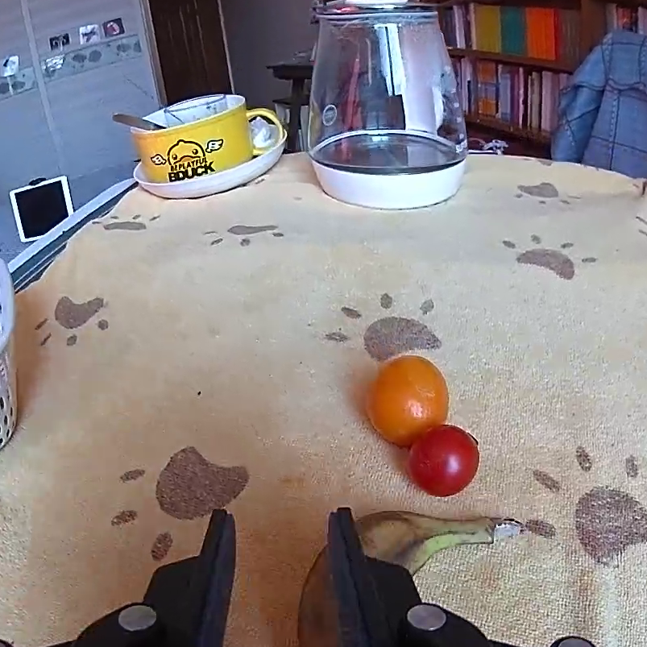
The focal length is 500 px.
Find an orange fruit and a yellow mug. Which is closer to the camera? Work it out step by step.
Orange fruit: pixel (408, 401), depth ≈ 20.6 cm
Yellow mug: pixel (202, 136), depth ≈ 45.4 cm
Compare the depths: 20.6 < 45.4
Closer to the camera: orange fruit
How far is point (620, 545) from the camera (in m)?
0.165
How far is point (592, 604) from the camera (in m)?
0.149
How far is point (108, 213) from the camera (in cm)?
50.1
